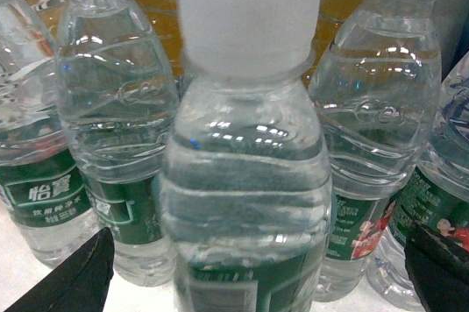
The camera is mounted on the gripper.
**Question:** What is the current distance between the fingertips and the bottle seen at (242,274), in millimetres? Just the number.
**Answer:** 11

